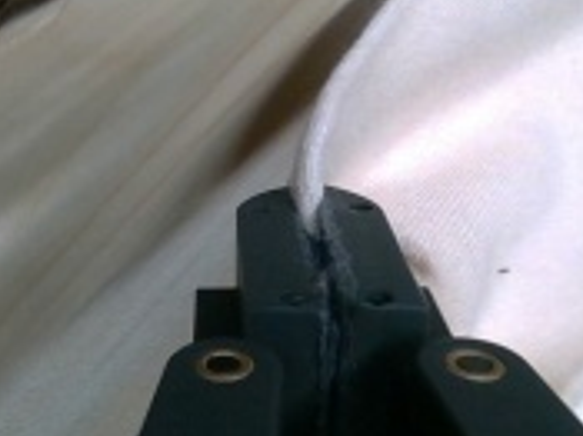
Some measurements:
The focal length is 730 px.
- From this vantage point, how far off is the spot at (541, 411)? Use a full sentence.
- The z-distance from the camera to the spot at (541, 411) is 6.6 centimetres.
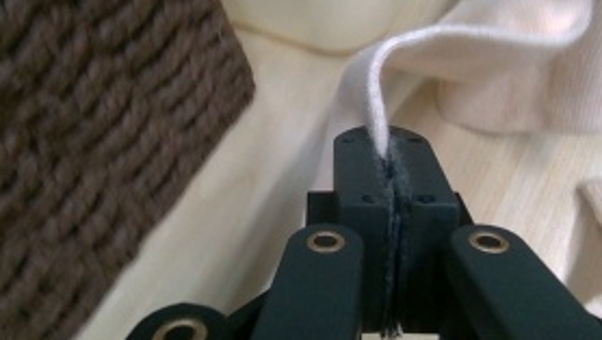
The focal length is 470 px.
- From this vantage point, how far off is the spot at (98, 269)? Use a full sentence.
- The z-distance from the camera to the spot at (98, 269) is 16.4 centimetres.
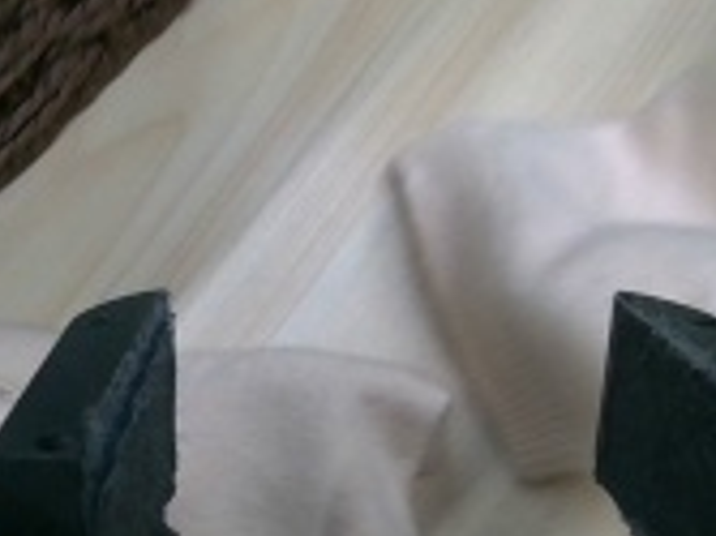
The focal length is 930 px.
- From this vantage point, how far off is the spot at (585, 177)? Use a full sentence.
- The z-distance from the camera to the spot at (585, 177) is 17.2 centimetres.
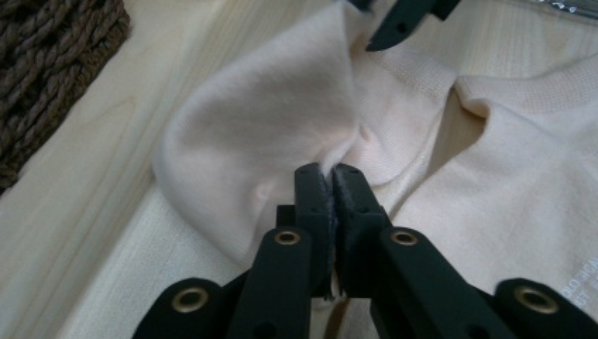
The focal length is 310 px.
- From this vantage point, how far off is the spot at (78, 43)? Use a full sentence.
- The z-distance from the camera to the spot at (78, 43) is 11.6 centimetres.
